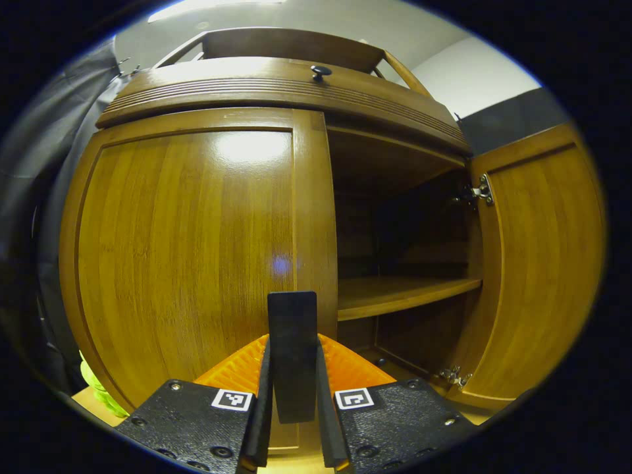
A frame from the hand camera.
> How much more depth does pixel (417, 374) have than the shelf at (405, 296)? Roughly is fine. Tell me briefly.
The gap is 16 cm.
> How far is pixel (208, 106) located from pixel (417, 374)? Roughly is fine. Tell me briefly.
65 cm or so.
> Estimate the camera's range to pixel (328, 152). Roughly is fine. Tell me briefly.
18 cm, roughly.
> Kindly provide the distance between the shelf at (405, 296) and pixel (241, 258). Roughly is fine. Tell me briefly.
16 cm or so.
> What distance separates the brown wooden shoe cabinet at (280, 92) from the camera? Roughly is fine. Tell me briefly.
That's 17 cm.
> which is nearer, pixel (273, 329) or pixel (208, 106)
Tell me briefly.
The closer one is pixel (273, 329).
